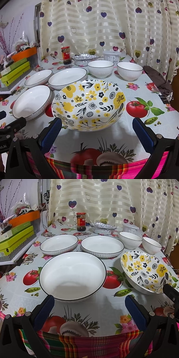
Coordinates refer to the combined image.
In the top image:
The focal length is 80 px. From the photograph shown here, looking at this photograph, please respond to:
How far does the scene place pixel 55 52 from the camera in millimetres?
717

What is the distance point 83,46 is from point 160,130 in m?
0.76

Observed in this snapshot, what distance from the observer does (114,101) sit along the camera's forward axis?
213 millimetres

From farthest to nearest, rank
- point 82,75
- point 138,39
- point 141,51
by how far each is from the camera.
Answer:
1. point 141,51
2. point 138,39
3. point 82,75

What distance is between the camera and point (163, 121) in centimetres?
15.4

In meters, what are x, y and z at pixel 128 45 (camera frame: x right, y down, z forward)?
(0.316, -0.366, 0.575)

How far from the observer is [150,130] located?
0.06m

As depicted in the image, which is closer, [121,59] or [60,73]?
[60,73]

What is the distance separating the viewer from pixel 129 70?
28.6 centimetres

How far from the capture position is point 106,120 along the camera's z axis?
0.18 m

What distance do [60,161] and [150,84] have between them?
1.369 feet

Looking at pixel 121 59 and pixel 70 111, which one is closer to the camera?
pixel 70 111

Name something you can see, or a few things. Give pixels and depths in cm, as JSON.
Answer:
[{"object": "floral tablecloth", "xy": [138, 88], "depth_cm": 29.2}, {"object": "yellow-flowered bowl", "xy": [89, 103], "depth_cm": 23.9}, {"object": "brown cloth", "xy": [157, 80], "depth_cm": 53.5}, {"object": "white tub", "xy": [111, 57], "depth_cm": 44.6}]

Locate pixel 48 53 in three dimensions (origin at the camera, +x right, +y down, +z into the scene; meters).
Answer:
(-0.410, -0.353, 0.707)

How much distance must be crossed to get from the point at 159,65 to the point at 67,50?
0.91 m

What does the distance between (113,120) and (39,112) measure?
0.20 meters

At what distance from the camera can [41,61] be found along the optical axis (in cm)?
62.0

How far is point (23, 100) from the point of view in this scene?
272 millimetres
